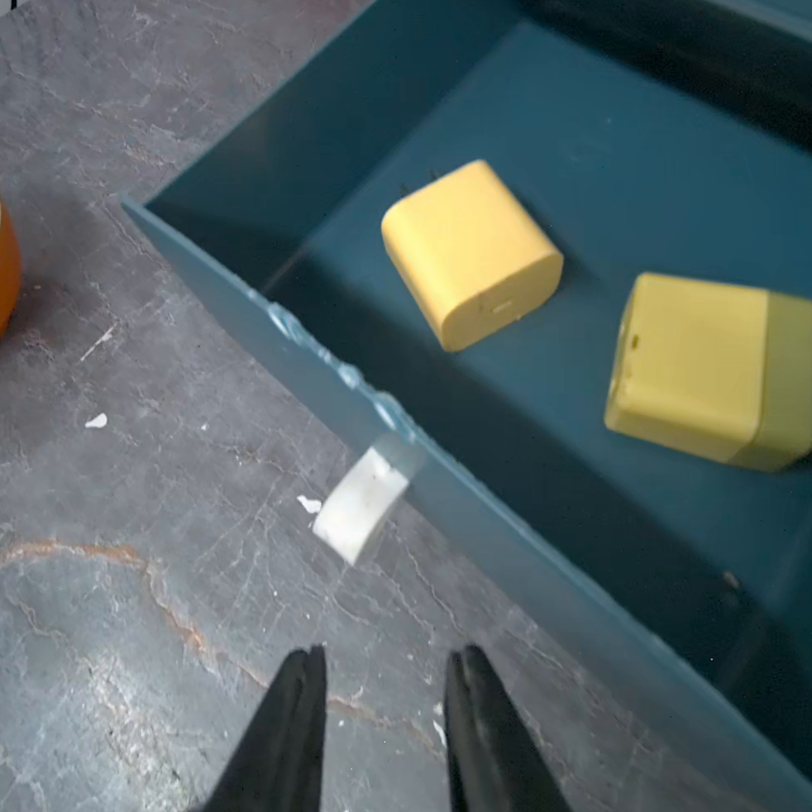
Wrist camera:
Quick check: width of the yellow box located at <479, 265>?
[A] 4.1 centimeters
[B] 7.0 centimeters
[A]
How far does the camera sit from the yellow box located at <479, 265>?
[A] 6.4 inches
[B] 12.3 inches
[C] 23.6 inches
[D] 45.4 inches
[A]
